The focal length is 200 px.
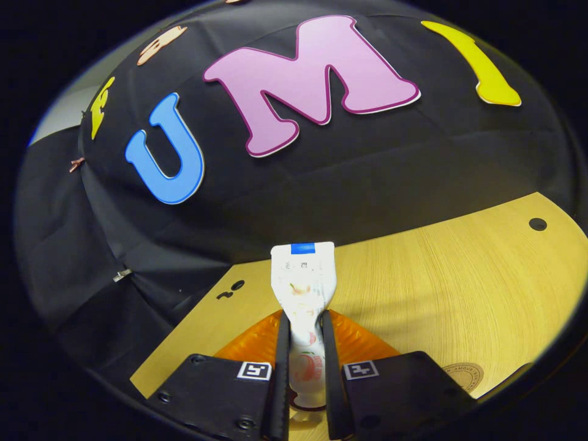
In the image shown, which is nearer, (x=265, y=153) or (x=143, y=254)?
(x=265, y=153)

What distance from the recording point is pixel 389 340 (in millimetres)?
211

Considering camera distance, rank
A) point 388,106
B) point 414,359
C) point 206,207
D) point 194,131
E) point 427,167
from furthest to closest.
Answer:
point 206,207 → point 194,131 → point 427,167 → point 388,106 → point 414,359

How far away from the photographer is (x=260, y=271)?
0.556 m

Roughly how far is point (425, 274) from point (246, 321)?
15.18 inches

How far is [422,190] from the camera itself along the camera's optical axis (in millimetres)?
359

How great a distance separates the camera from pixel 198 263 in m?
0.675

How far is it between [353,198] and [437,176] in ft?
0.666

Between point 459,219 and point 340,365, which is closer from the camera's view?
point 340,365

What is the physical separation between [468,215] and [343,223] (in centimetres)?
33.5

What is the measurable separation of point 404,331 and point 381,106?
43.5 centimetres

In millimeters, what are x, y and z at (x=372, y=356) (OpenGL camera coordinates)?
(38, -77, -70)

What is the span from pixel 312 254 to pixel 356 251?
36.7cm

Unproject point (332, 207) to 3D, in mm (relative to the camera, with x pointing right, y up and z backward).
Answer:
(90, 35, -450)

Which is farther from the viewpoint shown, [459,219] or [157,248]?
[157,248]

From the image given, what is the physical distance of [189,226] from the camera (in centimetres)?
57.5

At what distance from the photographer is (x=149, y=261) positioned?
2.121 feet

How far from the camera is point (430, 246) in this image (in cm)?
34.6

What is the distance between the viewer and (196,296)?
71.9 cm

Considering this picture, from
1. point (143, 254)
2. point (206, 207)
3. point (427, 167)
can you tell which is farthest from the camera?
point (143, 254)

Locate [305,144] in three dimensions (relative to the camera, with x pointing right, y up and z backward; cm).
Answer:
(2.3, 17.5, -37.1)

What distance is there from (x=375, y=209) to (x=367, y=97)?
0.278m

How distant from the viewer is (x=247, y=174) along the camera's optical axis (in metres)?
0.441
